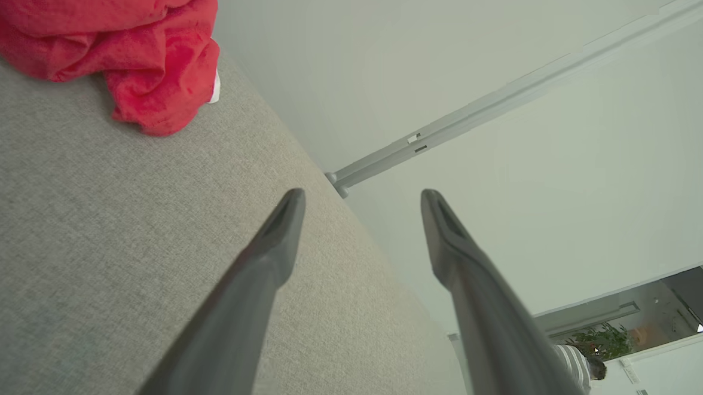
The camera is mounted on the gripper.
the point at column 331, row 16 behind the point at column 44, row 6 (depth)	17 inches.
extra depth of the point at column 553, row 134 over the garment seen at column 120, row 43	22 inches.
Euclidean the garment seen at column 120, row 43–the point at column 331, row 16	19 inches.
